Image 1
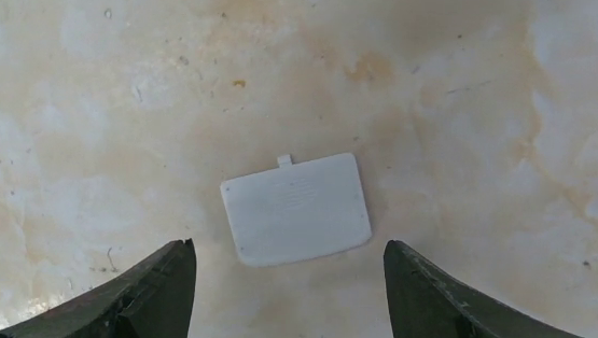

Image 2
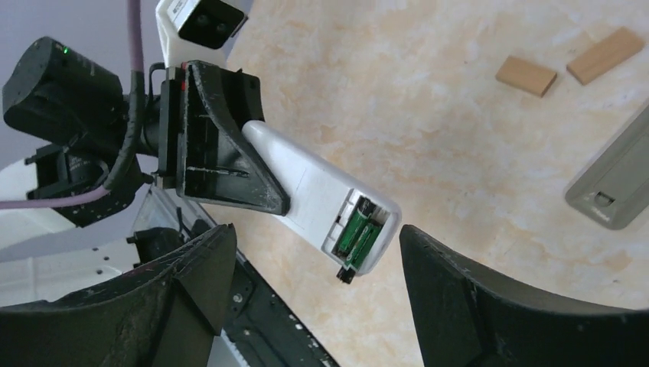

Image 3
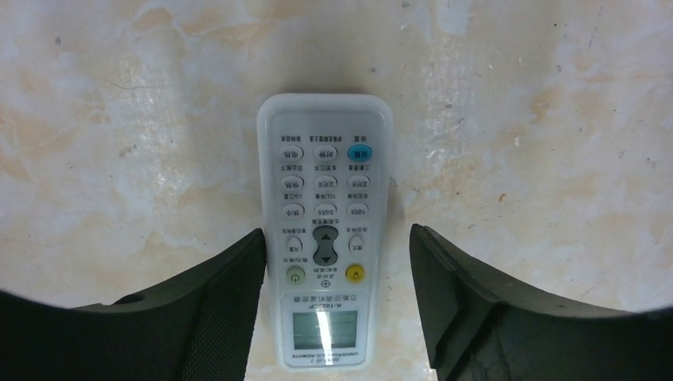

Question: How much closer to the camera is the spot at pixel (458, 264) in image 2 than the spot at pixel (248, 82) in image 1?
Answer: 2.5 inches.

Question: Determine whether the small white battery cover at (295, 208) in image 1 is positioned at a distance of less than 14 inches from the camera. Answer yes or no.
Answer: Yes.

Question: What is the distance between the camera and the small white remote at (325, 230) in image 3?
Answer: 5.3 inches.

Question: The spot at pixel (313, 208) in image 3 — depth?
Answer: 5.2 inches.

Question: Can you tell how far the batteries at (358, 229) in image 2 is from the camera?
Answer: 8.1 inches.

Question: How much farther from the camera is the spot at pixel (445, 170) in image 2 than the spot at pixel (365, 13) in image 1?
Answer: 8.9 inches.

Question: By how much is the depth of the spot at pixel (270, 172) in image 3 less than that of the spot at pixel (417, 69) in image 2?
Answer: 11.5 inches.

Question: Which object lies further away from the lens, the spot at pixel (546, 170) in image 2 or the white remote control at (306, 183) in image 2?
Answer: The spot at pixel (546, 170) in image 2.

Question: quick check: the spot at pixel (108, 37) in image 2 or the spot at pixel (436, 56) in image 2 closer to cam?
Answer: The spot at pixel (436, 56) in image 2.

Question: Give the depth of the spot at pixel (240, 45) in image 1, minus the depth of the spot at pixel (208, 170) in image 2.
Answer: -3.2 inches.

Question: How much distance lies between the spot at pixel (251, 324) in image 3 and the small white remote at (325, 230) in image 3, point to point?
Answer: 1.7 inches.

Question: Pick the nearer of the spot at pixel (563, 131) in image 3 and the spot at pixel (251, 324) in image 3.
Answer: The spot at pixel (251, 324) in image 3.

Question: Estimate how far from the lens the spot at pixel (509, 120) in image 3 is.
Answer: 5.9 inches.

